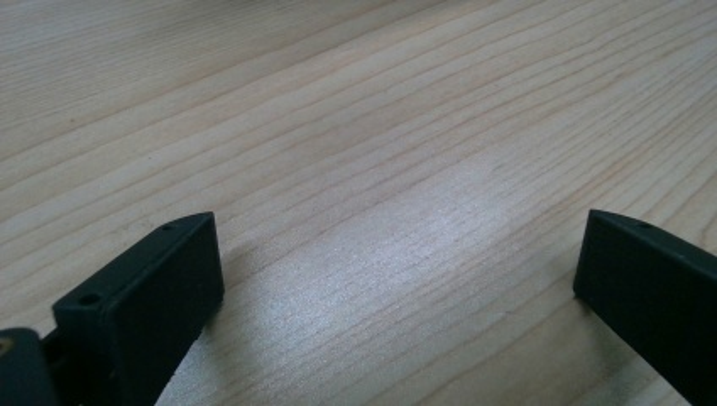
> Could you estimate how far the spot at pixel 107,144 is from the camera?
10.7 centimeters
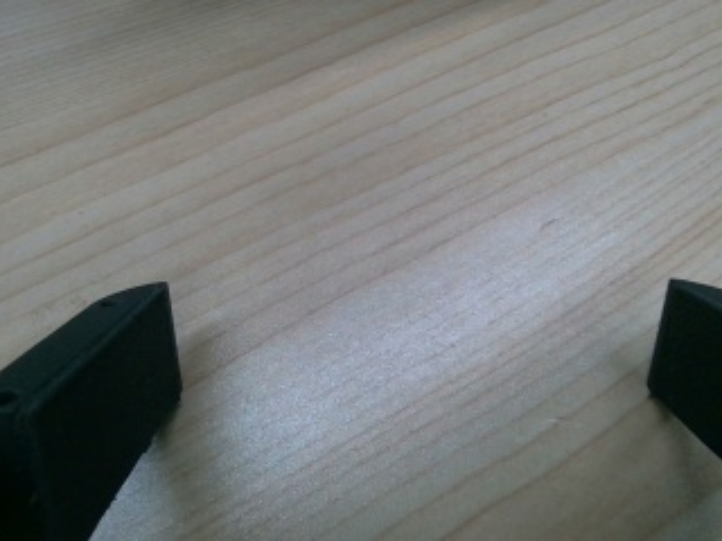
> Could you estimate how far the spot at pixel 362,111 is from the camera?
11.7 centimeters
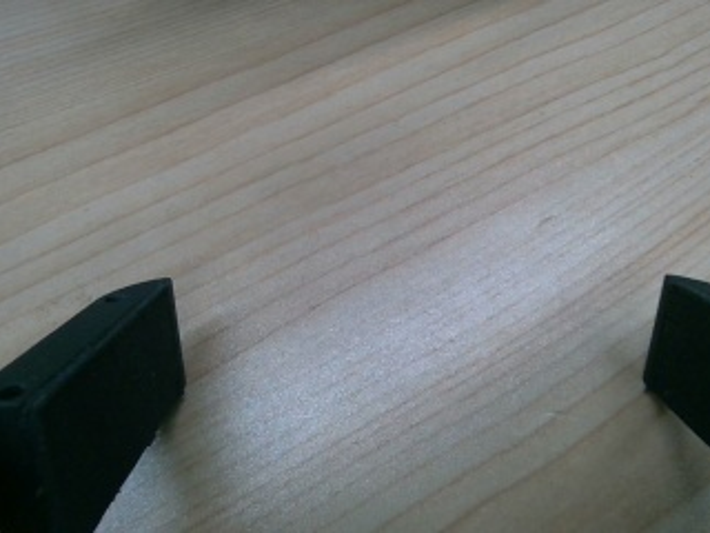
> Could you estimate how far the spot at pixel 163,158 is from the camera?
11.1 centimeters
